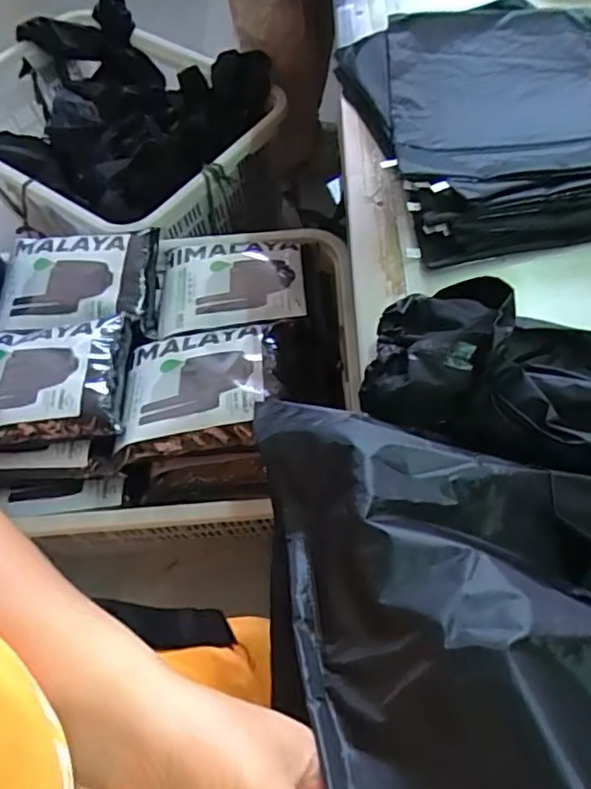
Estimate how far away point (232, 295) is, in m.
1.07
